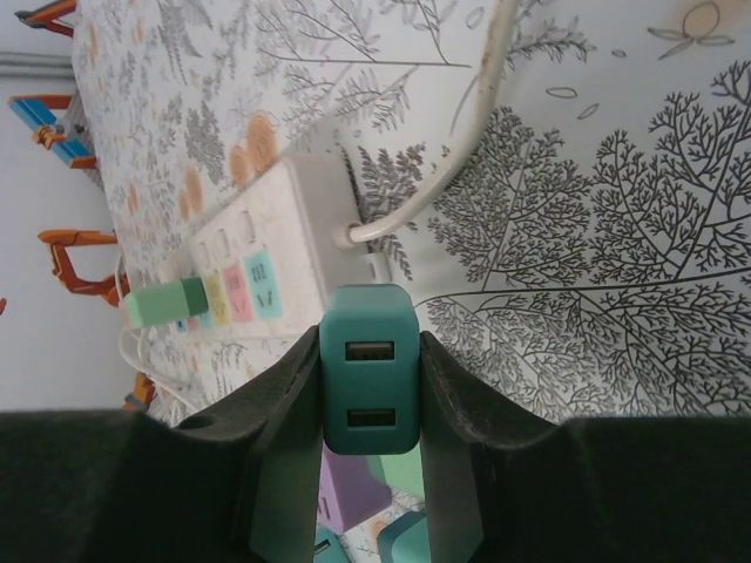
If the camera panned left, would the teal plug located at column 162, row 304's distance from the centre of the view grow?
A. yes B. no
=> B. no
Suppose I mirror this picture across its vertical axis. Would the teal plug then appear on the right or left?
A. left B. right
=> B. right
